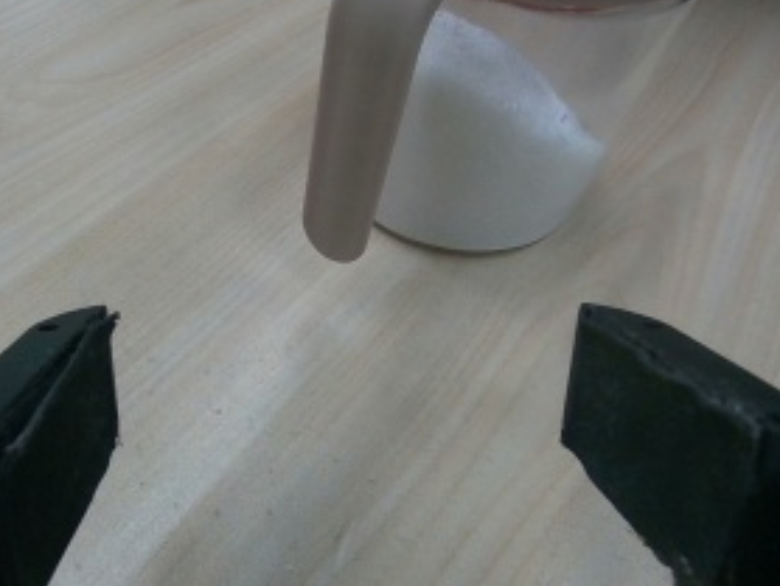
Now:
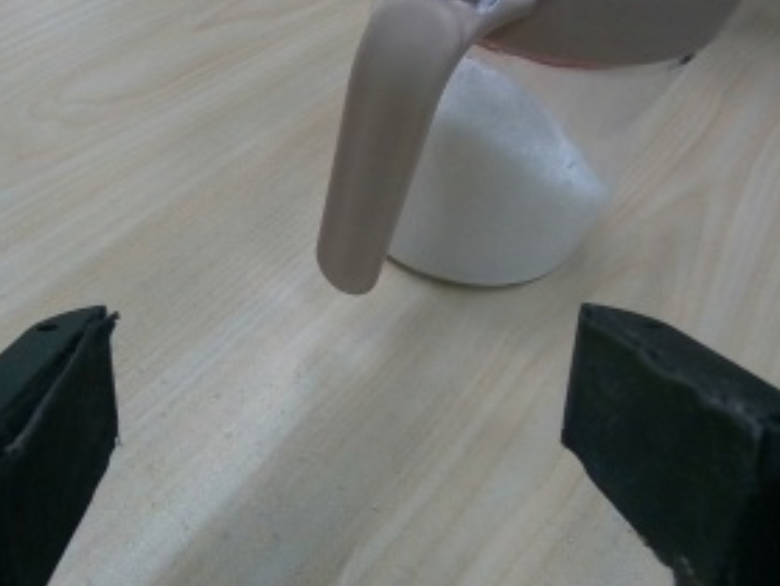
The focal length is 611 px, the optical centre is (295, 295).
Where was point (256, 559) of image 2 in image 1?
[250, 535]
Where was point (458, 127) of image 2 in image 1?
[444, 82]
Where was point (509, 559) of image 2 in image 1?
[511, 527]
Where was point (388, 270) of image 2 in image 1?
[378, 239]
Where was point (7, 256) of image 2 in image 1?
out of view
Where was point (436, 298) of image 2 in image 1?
[429, 266]
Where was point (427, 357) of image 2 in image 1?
[422, 326]
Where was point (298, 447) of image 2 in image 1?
[291, 421]
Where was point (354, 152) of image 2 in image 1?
[335, 108]
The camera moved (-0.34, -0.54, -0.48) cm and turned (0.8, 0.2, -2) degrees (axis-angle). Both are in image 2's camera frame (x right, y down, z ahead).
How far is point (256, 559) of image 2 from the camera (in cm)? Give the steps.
Match in image 1: (250, 535)
Lens distortion: small
Corrected for the turn = (250, 535) rotated by (-0.8, -0.2, 2) degrees = (239, 543)
Parallax in x = 239 - 256 = -17 px
Pixels from centre = 239 - 295 = -56 px
Depth = (focal length × move right - pixels from centre × move ahead) / parallax = (611 × (-0.34) - (-56) × (-0.48)) / (-17) = (-207.74 - 26.88) / (-17) = -234.62 / (-17) = 13.8 cm
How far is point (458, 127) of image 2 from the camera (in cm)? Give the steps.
Match in image 1: (444, 82)
Lens distortion: small
Corrected for the turn = (444, 82) rotated by (-0.8, -0.2, 2) degrees = (448, 97)
Parallax in y = 97 - 127 = -30 px
Pixels from centre = 97 - 295 = -198 px
Depth = (focal length × move down - pixels from centre × move ahead) / parallax = (611 × (-0.54) - (-198) × (-0.48)) / (-30) = (-329.94 - 95.04) / (-30) = -424.98 / (-30) = 14.2 cm
